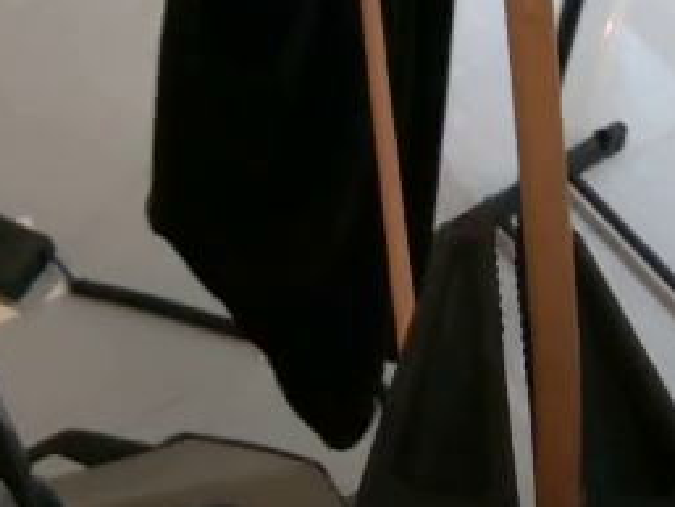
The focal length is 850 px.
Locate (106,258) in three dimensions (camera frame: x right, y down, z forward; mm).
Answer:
(-283, 6, 1090)

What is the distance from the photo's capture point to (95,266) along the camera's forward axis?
108.2 cm

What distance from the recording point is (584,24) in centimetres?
120.0

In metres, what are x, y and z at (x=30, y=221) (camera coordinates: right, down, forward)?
(-0.387, -0.041, 1.129)

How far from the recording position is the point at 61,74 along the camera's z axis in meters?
1.227

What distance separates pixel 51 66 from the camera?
123.6 cm

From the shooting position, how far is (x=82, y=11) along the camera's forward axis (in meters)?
1.280

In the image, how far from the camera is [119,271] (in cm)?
108.0

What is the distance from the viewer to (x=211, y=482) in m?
0.800

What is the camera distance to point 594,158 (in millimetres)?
1093

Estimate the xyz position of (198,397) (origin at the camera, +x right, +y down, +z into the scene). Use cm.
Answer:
(-15.8, 16.7, 100.9)

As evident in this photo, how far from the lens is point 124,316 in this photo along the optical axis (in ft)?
3.493

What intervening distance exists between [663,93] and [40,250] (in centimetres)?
84.3
